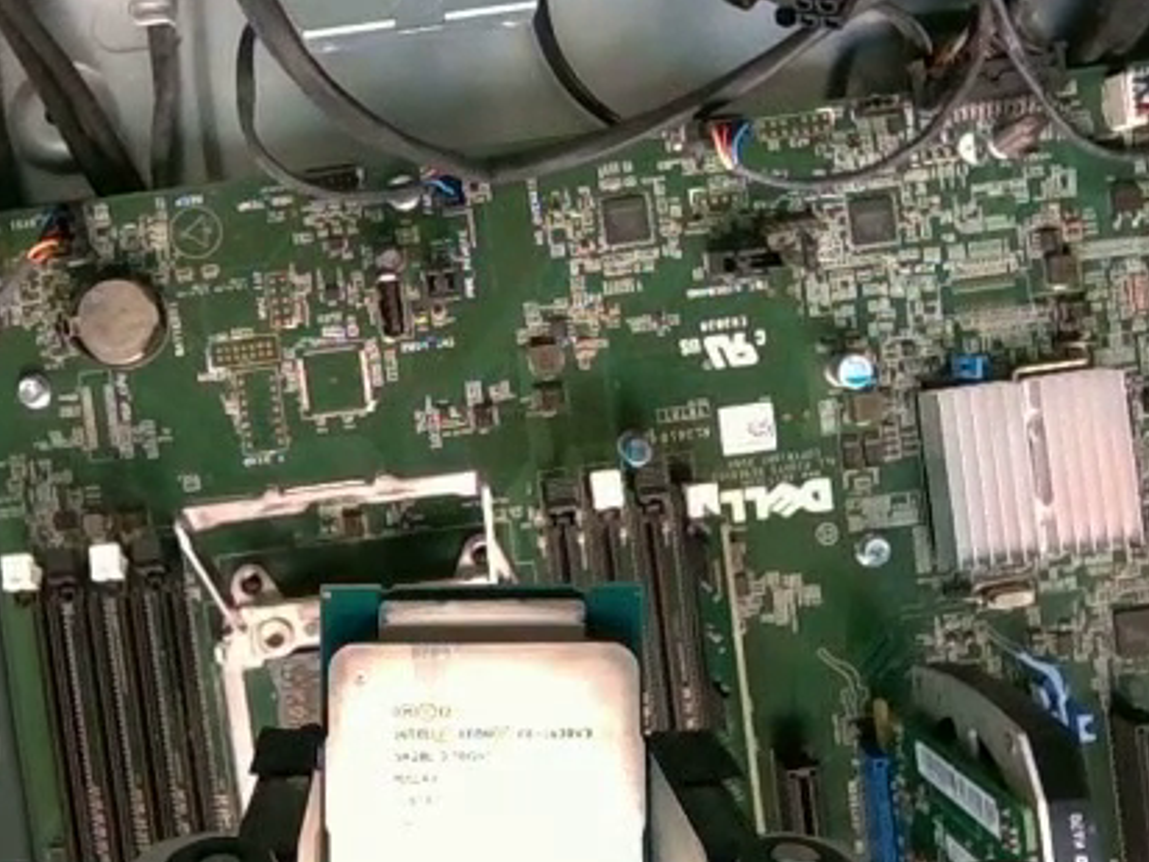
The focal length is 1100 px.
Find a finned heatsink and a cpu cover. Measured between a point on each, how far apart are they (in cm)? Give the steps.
Finned heatsink: at (1033, 465), depth ≈ 25.3 cm
Cpu cover: at (349, 499), depth ≈ 26.4 cm
Gap across the image ≈ 16.0 cm
Depth gap = 26.4 − 25.3 = 1.1 cm
Total distance = √(gap across the image² + depth gap²) = √(16.0² + 1.1²) = 16.0 cm
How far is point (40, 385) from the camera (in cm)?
26.5
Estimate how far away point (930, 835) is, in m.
0.23
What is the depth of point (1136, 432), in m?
0.26
